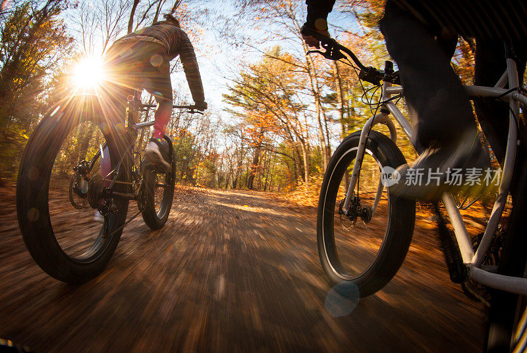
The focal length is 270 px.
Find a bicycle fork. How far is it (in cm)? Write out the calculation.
Position in the image: (362, 150)
Edge pixels: (345, 215), (388, 82)
Size in the image = √((388 - 345)² + (215 - 82)²) = 140 px
True size ≈ 69.2 cm
Depth = focal length · true size / size in the image = 270 · 69.2 / 140 = 133.5 cm
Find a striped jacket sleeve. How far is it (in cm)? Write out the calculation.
Position in the image: (191, 68)
Edge pixels: (181, 31), (199, 101)
Size in the image = √((199 - 181)² + (101 - 31)²) = 72 px
True size ≈ 50.6 cm
Depth = focal length · true size / size in the image = 270 · 50.6 / 72 = 189.8 cm
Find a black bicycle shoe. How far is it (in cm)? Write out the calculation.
Position in the image: (158, 155)
Edge pixels: (153, 138), (163, 172)
Size in the image = √((163 - 153)² + (172 - 138)²) = 35 px
True size ≈ 22.5 cm
Depth = focal length · true size / size in the image = 270 · 22.5 / 35 = 173.6 cm
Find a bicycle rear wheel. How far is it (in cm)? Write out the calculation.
Position in the image: (56, 200)
Edge pixels: (64, 105), (72, 281)
Size in the image = √((72 - 64)² + (281 - 105)²) = 176 px
True size ≈ 68.6 cm
Depth = focal length · true size / size in the image = 270 · 68.6 / 176 = 105.2 cm
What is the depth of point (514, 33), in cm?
90.1
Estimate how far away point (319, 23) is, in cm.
117.8
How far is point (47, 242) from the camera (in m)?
0.907
